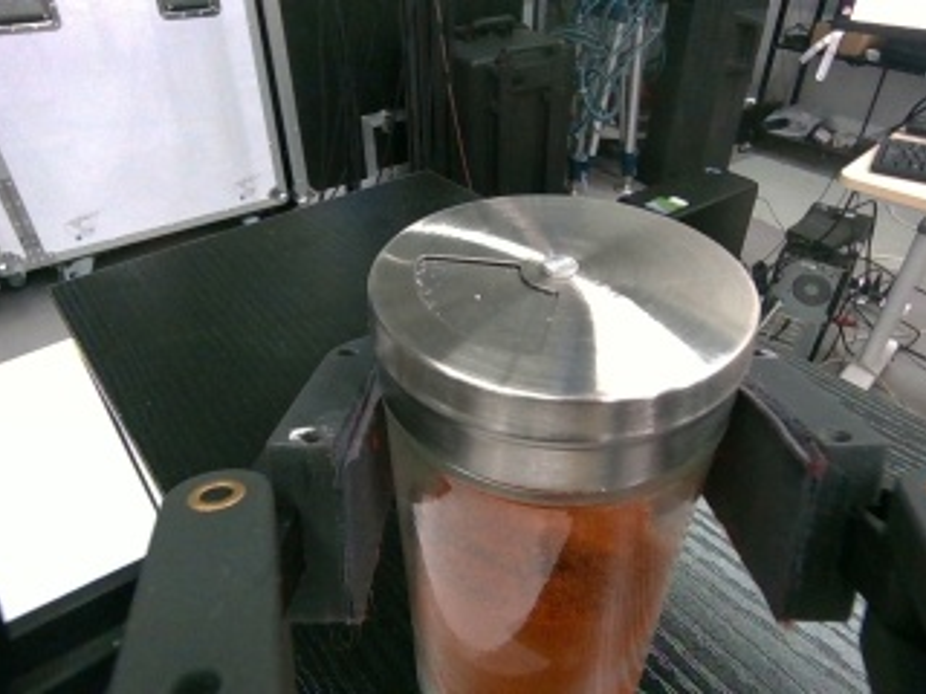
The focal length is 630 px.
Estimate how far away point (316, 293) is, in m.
0.26
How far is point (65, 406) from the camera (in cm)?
51.9
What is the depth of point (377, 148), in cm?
208.1
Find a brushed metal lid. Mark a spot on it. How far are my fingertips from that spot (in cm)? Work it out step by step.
Where the fingertips would meet: pixel (535, 383), depth ~ 11.2 cm
Brushed metal lid: pixel (565, 310), depth ~ 6.7 cm
Ahead = object depth - fingertip depth = 6.7 - 11.2 = -4.5 cm
Right of the fingertips ~ 0.0 cm
Down from the fingertips ~ -1.0 cm
Total distance = sqrt(ahead**2 + right**2 + down**2) = sqrt((-4.5)**2 + 0.0**2 + (-1.0)**2) = 4.6 cm
